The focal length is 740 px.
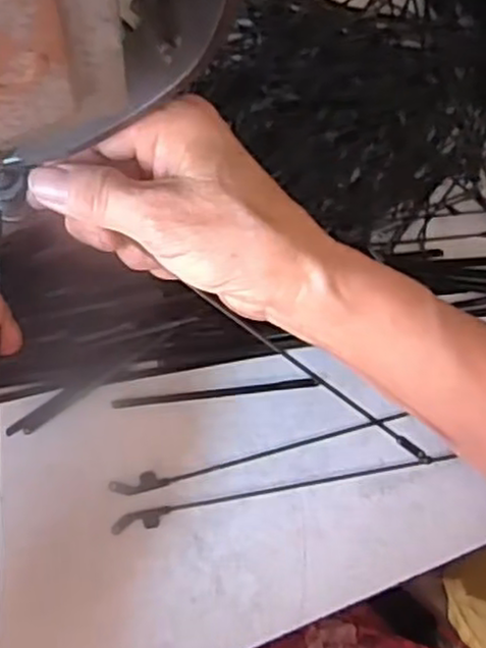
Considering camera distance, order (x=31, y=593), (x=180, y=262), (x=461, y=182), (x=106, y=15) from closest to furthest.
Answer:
(x=106, y=15) → (x=180, y=262) → (x=31, y=593) → (x=461, y=182)

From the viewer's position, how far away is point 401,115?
37.3 cm

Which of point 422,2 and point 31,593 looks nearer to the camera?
point 31,593

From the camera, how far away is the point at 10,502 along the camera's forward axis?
33.6 centimetres

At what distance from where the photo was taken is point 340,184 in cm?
37.7

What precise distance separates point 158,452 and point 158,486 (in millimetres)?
16

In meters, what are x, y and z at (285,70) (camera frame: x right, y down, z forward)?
(0.020, -0.122, 0.375)

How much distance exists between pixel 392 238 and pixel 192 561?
18.5cm

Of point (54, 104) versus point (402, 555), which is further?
point (402, 555)

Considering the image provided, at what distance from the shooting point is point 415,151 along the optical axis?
1.251 ft

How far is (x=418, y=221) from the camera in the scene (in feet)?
1.241

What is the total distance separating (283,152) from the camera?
0.374 meters

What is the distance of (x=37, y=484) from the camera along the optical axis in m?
0.339

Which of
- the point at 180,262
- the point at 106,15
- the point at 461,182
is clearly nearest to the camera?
the point at 106,15

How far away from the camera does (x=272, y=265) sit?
26.7cm

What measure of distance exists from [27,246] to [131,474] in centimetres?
11.6

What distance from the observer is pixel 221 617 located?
0.334 meters

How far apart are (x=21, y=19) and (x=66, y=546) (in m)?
0.244

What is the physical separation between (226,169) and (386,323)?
0.081m

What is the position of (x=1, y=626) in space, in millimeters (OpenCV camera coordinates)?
(-110, 138, 325)

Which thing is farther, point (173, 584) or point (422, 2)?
point (422, 2)

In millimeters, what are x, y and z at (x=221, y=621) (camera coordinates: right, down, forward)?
(-10, 138, 334)

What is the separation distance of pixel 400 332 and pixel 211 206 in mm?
85
